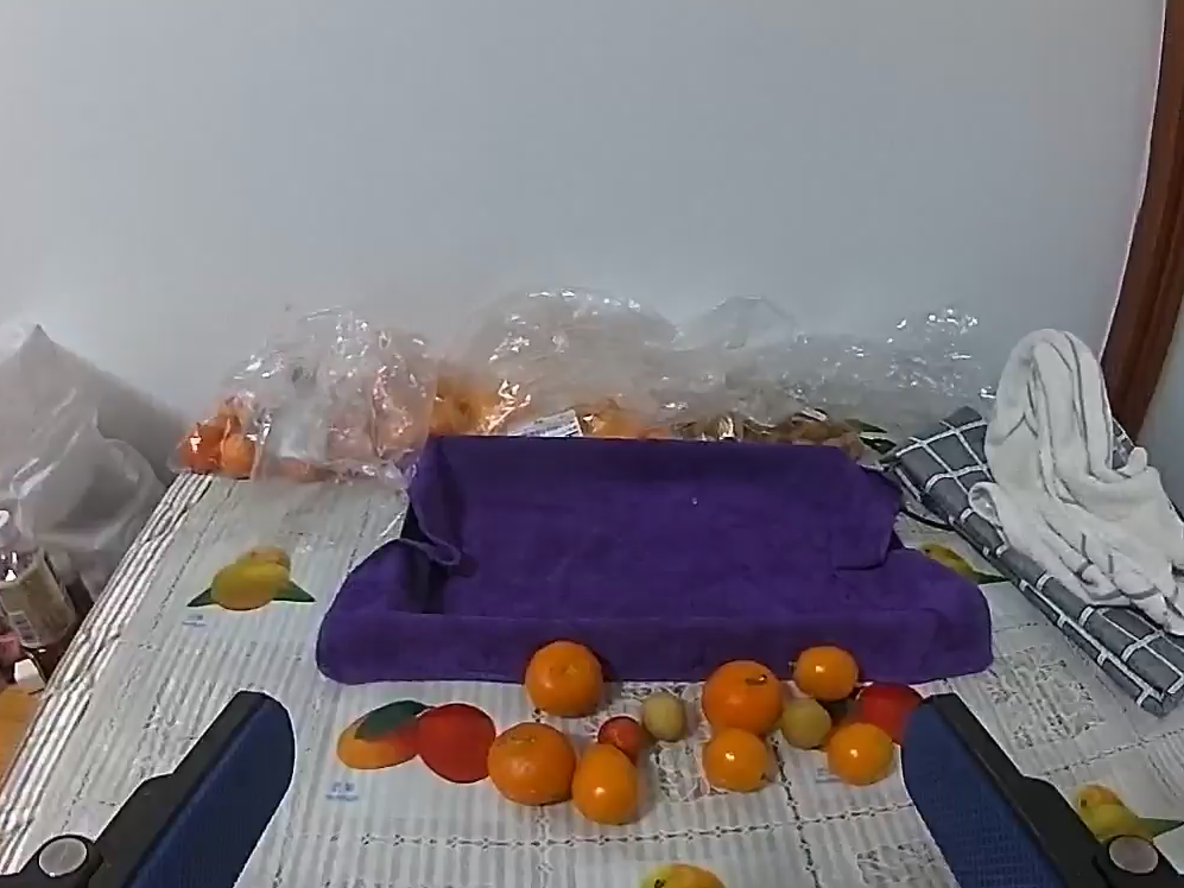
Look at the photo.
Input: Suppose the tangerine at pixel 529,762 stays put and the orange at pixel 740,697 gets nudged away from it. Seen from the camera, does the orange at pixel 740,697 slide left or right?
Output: right
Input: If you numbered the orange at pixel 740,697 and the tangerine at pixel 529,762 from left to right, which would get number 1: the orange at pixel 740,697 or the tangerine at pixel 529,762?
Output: the tangerine
